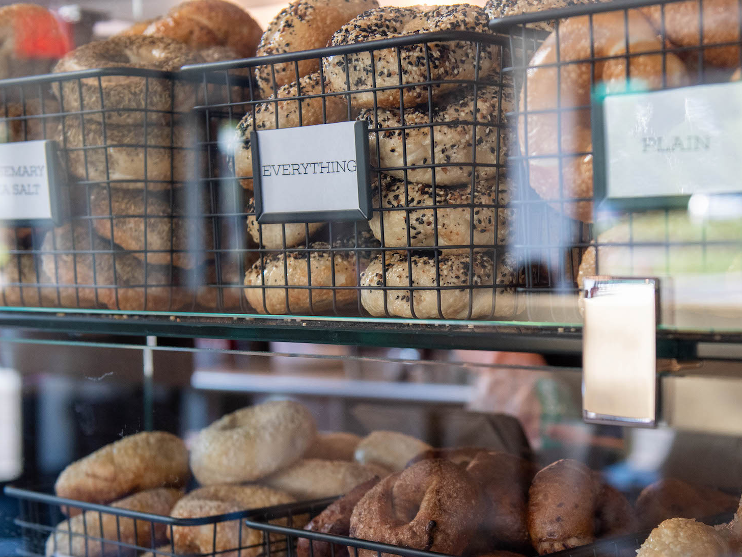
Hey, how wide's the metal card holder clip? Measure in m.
about 0.041m
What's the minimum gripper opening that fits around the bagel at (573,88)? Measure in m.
about 0.122m
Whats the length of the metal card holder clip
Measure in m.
about 0.082m
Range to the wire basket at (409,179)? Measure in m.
about 0.962m
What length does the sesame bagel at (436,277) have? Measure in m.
about 0.101m
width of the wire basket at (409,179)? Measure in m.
about 0.198m
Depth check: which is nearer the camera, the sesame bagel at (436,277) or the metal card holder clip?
the metal card holder clip
